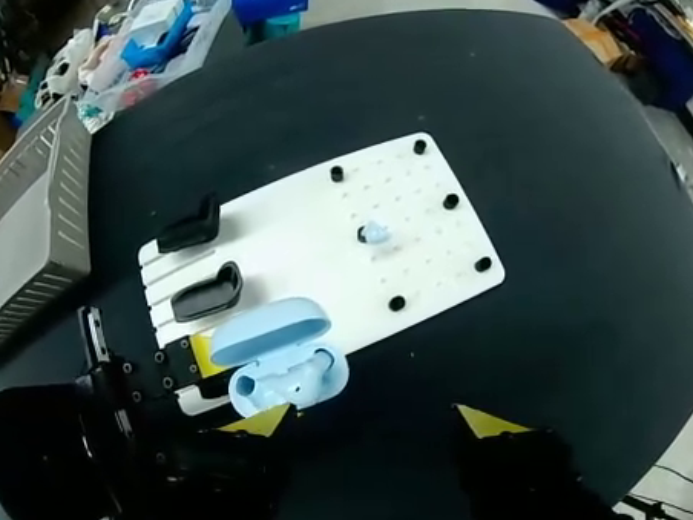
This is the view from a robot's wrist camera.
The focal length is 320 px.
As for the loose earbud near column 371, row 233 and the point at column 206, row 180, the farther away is the point at column 206, row 180.
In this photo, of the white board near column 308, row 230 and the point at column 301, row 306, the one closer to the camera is the point at column 301, row 306.
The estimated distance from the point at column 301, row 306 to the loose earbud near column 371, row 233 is 0.128 m.
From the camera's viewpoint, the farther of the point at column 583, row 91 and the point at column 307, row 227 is the point at column 583, row 91.
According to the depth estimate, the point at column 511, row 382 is 0.236 m from the camera.
